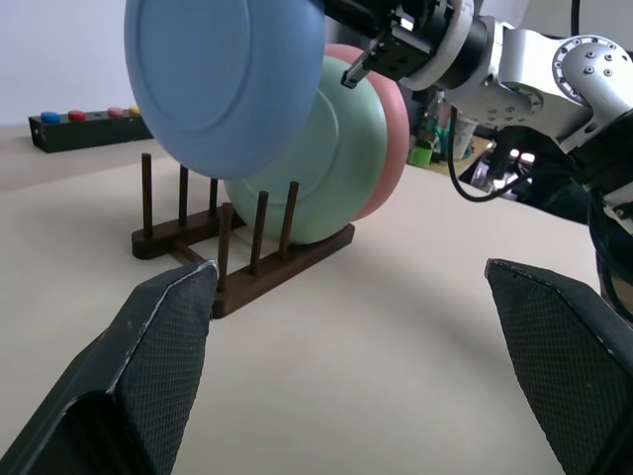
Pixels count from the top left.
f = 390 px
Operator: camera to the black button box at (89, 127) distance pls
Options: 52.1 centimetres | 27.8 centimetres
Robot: 52.1 centimetres
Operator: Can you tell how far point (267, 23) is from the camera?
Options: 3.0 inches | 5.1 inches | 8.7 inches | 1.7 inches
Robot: 8.7 inches
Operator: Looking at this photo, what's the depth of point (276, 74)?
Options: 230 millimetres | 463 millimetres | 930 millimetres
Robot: 230 millimetres
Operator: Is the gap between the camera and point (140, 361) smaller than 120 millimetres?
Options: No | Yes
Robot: Yes
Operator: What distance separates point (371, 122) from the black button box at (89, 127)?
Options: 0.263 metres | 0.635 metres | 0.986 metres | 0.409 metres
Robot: 0.409 metres
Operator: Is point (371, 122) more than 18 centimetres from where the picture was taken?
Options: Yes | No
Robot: Yes
